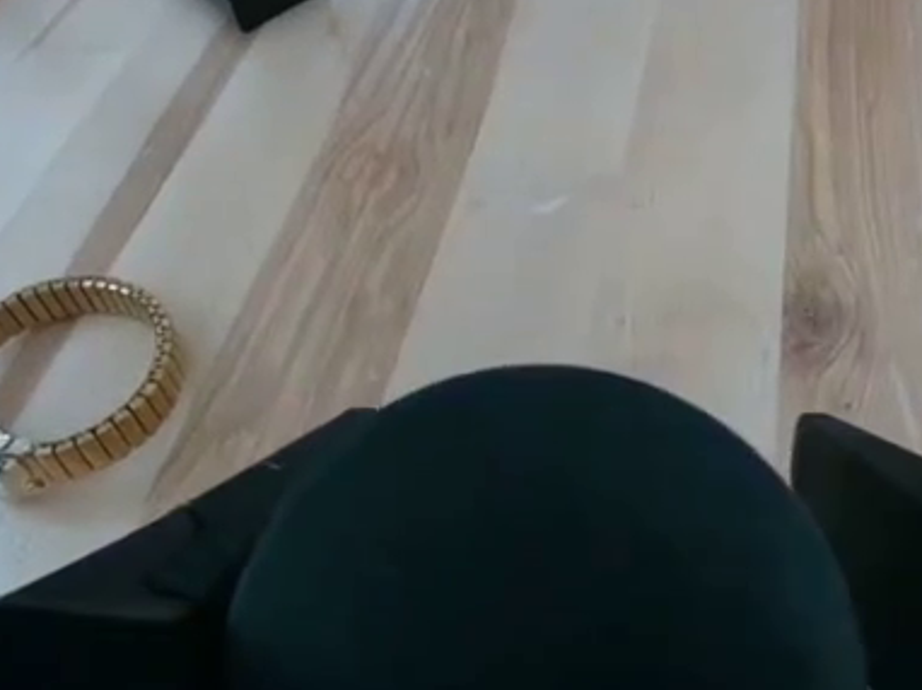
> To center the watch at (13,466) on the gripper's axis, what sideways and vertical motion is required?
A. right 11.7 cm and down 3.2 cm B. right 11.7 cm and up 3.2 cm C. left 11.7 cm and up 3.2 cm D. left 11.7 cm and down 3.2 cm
D. left 11.7 cm and down 3.2 cm
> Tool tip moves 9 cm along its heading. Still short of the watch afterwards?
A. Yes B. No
B. No
